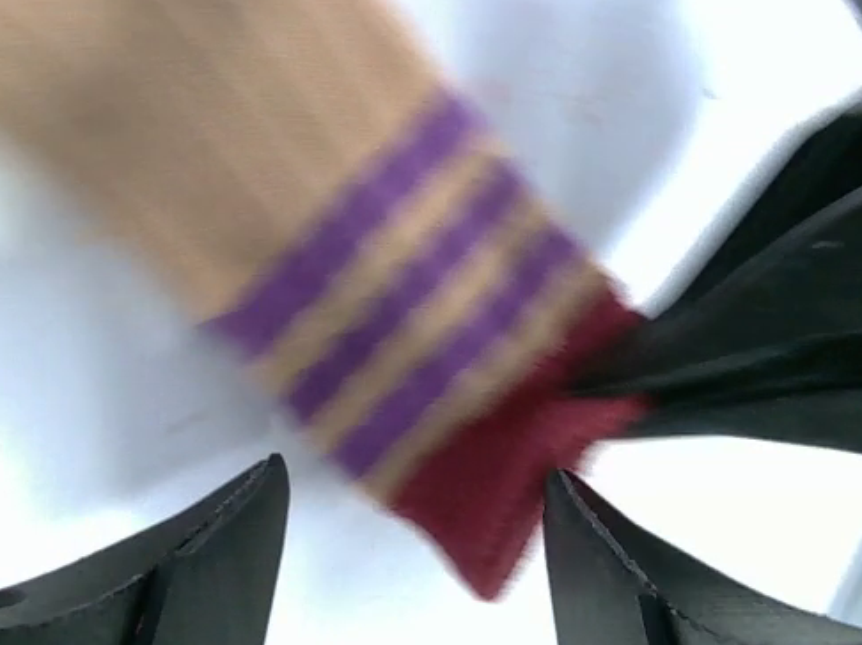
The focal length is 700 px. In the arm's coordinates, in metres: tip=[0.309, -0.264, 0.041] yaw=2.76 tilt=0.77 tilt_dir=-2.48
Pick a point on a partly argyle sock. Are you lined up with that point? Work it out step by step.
Partly argyle sock: pixel (252, 123)
Spot straight below the gripper: (381, 458)
Offset right in the picture ≈ -0.026 m
Offset up in the picture ≈ 0.074 m
Picture right, in the arm's axes = (cos(yaw), sin(yaw)) = (cos(2.76), sin(2.76)) = (-0.928, 0.372)
Picture up, in the arm's axes = (-sin(yaw), cos(yaw)) = (-0.372, -0.928)
Move = offset right × picture right + offset up × picture up = -0.026 × (-0.928, 0.372) + 0.074 × (-0.372, -0.928) = (-0.003, -0.078) m
New position = tip + move = (0.309, -0.264) + (-0.003, -0.078) = (0.306, -0.342) m
Distance to move = √((-0.003)² + (-0.078)²) = 0.078 m
Lined up (within 0.02 m)? 0.078 ≥ 0.02, so no
